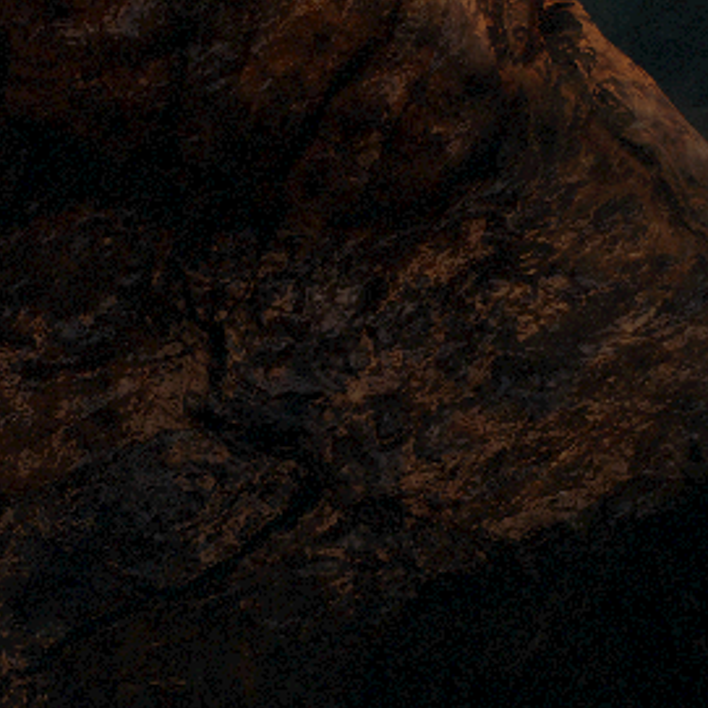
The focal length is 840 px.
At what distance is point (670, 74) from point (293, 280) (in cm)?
404

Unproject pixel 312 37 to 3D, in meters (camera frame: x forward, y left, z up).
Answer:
(2.59, 0.15, 0.91)

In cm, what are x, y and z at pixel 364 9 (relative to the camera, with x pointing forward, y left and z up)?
(263, 0, 100)

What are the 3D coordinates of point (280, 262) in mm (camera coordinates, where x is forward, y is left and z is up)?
(3181, 293, 332)

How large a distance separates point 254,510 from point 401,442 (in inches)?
29.5

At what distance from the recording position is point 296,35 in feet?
8.40

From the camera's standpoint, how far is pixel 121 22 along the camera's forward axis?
2.34m

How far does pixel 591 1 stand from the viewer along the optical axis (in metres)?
6.99

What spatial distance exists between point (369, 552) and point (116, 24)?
2.17 metres

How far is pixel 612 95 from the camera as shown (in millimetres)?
3366

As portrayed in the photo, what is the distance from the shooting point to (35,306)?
3149 mm

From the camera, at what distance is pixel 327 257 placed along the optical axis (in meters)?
3.17

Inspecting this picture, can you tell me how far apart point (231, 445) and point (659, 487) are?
5.14 ft

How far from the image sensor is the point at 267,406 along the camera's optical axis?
11.1ft

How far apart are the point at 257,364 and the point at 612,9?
4937 millimetres

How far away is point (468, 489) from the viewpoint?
3.19m

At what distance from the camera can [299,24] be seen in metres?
2.55

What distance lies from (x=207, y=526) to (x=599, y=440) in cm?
159
